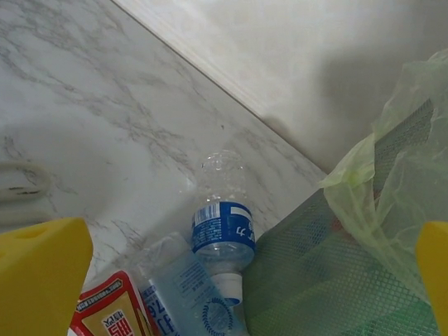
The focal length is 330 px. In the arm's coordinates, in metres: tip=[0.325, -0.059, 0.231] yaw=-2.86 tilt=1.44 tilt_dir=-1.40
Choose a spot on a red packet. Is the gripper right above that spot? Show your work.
Red packet: pixel (110, 310)
Where the gripper would land: below the image
Error right in the image ~ 0.012 m
Error up in the image ~ 0.033 m
Image right, in the arm's axes = (cos(yaw), sin(yaw)) = (cos(-2.86), sin(-2.86)) = (-0.961, -0.278)
Image up, in the arm's axes = (-sin(yaw), cos(yaw)) = (0.278, -0.961)
Move = error right * image right + error up * image up = 0.012 * (-0.961, -0.278) + 0.033 * (0.278, -0.961) = (-0.002, -0.035) m
New position = tip + move = (0.325, -0.059) + (-0.002, -0.035) = (0.323, -0.094) m
Distance to move = sqrt((-0.002)**2 + (-0.035)**2) = 0.035 m
Lined up (within 0.02 m)? 0.035 >= 0.02, so no
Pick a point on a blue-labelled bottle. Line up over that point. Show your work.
Blue-labelled bottle: pixel (222, 222)
Where the gripper would land: below the image
Error right in the image ~ 0.088 m
Error up in the image ~ 0.135 m
Image right, in the arm's axes = (cos(yaw), sin(yaw)) = (cos(-2.86), sin(-2.86)) = (-0.961, -0.278)
Image up, in the arm's axes = (-sin(yaw), cos(yaw)) = (0.278, -0.961)
Move = error right * image right + error up * image up = 0.088 * (-0.961, -0.278) + 0.135 * (0.278, -0.961) = (-0.047, -0.154) m
New position = tip + move = (0.325, -0.059) + (-0.047, -0.154) = (0.278, -0.213) m
Distance to move = sqrt((-0.047)**2 + (-0.154)**2) = 0.161 m
Lined up already (within 0.02 m)? 0.161 >= 0.02, so no
